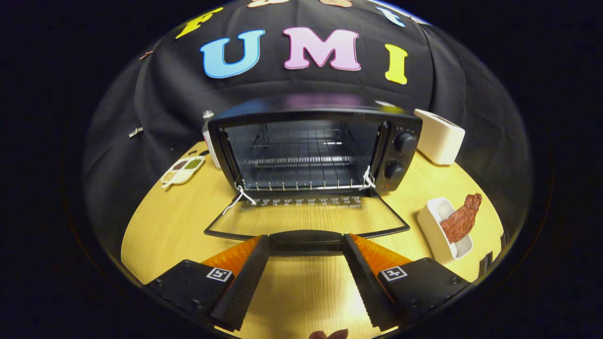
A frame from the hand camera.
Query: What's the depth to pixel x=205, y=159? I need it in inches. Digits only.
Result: 17.7
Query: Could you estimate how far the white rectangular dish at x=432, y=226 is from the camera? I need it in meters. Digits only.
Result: 0.182
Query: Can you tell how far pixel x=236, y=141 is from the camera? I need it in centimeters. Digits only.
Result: 24.0
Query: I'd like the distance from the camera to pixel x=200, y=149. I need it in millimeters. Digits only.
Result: 525
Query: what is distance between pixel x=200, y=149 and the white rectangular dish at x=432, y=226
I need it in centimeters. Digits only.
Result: 76.8
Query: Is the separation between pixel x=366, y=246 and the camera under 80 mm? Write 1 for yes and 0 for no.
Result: 0
